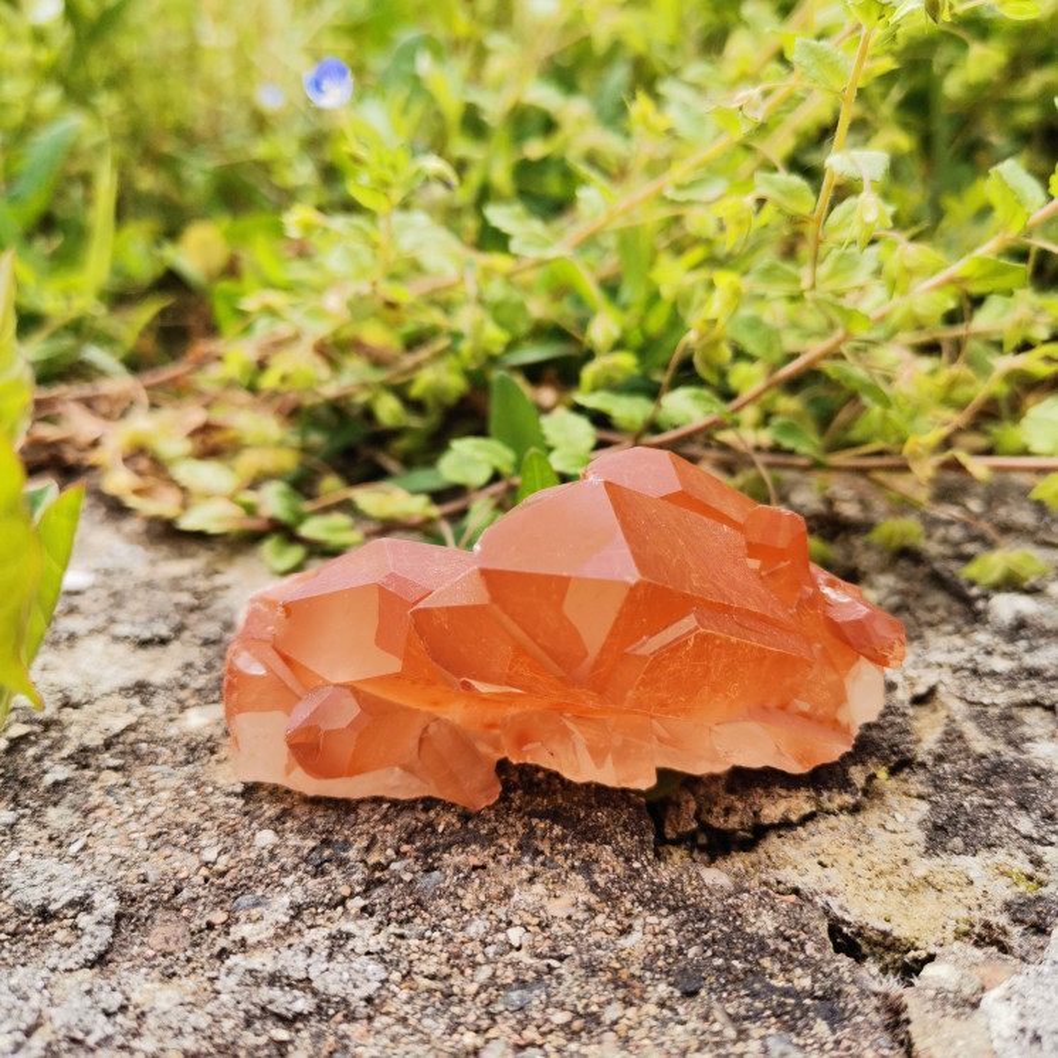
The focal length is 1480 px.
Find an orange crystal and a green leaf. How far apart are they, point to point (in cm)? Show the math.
Orange crystal: pixel (559, 647), depth ≈ 18.4 cm
Green leaf: pixel (51, 563), depth ≈ 19.6 cm
Difference in the image plane ≈ 6.8 cm
Depth difference = 19.6 - 18.4 = 1.2 cm
Straight-line distance = sqrt(difference in the image plane^2 + depth difference^2) = sqrt(6.8^2 + 1.2^2) = 6.9 cm
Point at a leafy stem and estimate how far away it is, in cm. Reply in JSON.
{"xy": [837, 151], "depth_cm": 20.4}
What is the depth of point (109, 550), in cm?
25.4
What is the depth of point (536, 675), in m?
0.188
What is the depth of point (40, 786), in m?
0.202
